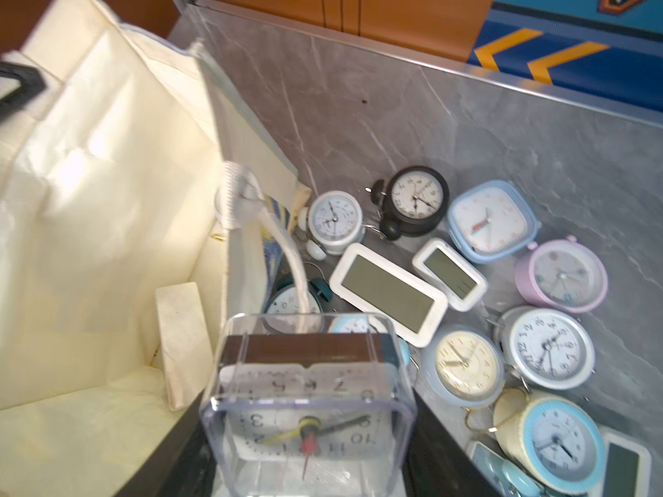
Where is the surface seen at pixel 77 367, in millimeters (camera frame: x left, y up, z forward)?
(283, -123, 290)

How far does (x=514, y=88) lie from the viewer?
47.0 centimetres

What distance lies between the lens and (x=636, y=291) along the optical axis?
0.387 meters

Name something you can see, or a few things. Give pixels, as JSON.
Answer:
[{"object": "clear square alarm clock", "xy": [303, 365]}]

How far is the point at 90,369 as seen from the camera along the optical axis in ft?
1.010

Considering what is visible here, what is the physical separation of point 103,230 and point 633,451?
24.41 inches

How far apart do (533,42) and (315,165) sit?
373 millimetres

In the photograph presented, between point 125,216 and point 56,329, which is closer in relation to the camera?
point 56,329

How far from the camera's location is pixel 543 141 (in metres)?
0.444

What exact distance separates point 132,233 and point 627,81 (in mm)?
729

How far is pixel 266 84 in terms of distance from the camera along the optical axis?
516 millimetres

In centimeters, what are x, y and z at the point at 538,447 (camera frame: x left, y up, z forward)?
(-21.7, -19.6, 31.8)

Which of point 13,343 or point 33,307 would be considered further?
point 33,307

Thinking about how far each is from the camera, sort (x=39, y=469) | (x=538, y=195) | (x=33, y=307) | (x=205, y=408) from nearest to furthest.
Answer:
1. (x=205, y=408)
2. (x=39, y=469)
3. (x=33, y=307)
4. (x=538, y=195)

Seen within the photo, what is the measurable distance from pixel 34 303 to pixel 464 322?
0.485 metres

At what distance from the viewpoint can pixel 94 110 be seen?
0.793ft

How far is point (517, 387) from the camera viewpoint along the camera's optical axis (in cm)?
35.9

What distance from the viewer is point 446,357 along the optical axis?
34.5 cm
